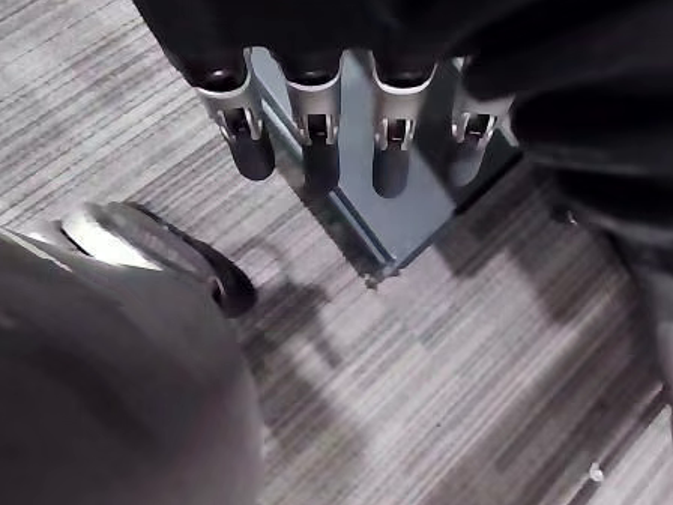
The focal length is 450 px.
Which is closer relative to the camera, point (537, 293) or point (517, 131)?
point (517, 131)

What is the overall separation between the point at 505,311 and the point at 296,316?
301mm

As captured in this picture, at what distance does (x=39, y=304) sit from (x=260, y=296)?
0.44 metres

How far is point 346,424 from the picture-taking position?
1.861 ft

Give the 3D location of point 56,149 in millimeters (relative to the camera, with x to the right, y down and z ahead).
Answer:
(-297, -107, 530)

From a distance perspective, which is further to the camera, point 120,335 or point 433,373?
point 433,373

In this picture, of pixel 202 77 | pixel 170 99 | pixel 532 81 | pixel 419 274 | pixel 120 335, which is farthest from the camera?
pixel 419 274

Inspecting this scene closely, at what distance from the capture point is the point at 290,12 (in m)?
0.08

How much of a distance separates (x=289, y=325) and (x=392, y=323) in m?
0.14

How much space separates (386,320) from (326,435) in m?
0.16

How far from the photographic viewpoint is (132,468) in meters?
0.11

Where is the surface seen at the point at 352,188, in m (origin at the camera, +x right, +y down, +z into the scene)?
(0.016, -0.062, 0.455)

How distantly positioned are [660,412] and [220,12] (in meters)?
0.86

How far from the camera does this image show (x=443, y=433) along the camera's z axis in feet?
1.96

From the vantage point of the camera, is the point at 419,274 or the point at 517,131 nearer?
the point at 517,131

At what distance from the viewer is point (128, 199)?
539 mm

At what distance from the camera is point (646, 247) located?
7.0 cm

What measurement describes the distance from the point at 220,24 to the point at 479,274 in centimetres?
59.8

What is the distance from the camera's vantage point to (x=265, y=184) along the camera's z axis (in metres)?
0.58

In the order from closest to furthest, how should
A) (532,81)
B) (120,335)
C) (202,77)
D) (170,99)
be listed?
(532,81), (202,77), (120,335), (170,99)

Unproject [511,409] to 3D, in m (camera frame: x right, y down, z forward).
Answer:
(0.252, 0.226, 0.624)

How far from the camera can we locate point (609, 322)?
67.8cm

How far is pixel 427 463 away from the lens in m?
0.59
